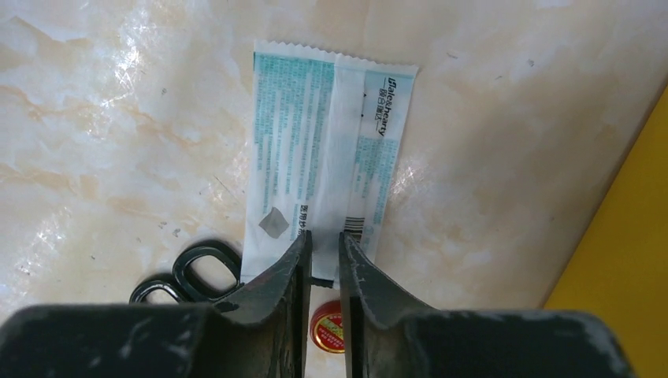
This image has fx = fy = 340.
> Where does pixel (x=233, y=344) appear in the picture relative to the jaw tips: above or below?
In the picture, pixel (x=233, y=344) is below the jaw tips.
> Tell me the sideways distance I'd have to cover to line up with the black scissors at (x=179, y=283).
It comes to 0.068 m to the left.
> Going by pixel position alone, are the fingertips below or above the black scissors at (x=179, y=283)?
In the image, the fingertips are above the black scissors at (x=179, y=283).
